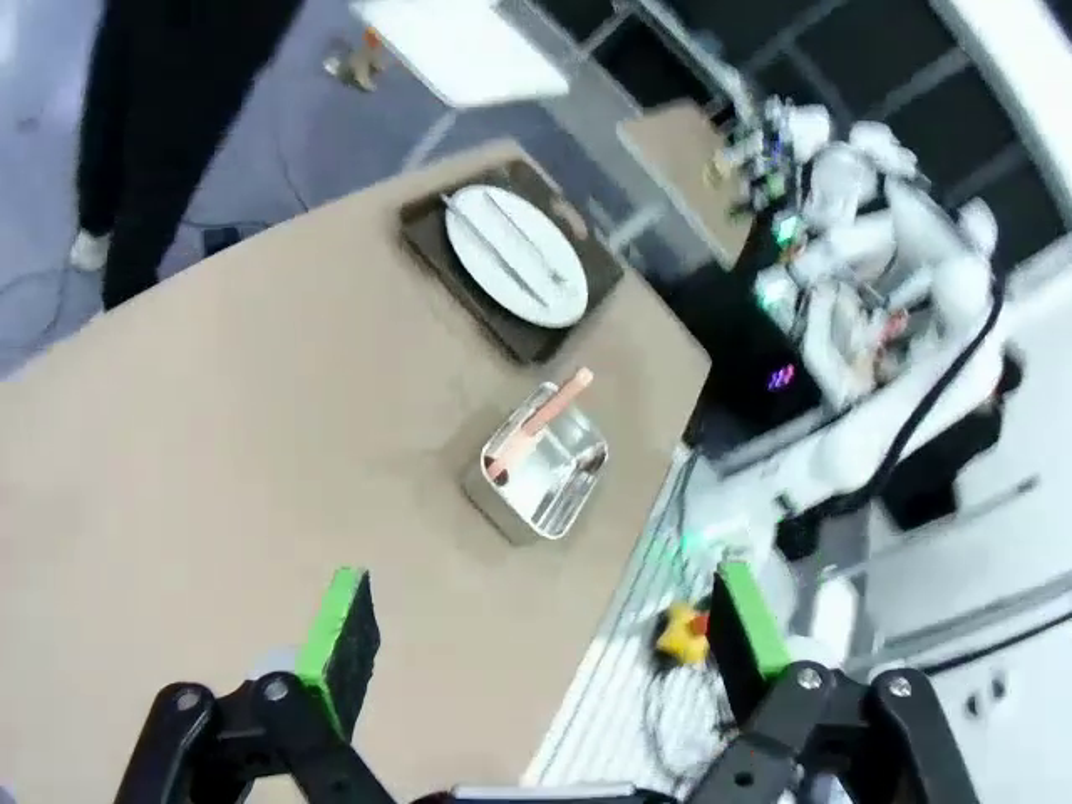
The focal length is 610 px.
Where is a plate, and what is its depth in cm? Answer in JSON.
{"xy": [508, 243], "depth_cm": 88.0}
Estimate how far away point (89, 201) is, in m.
1.07
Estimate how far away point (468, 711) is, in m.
0.53
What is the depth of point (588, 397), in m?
0.86
